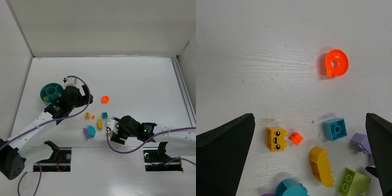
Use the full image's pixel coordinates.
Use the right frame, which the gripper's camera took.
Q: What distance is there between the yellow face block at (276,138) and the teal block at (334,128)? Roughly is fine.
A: approximately 108 millimeters
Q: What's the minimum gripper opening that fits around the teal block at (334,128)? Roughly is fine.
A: approximately 38 millimeters
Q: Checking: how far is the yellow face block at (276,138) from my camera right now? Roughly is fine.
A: approximately 265 millimeters
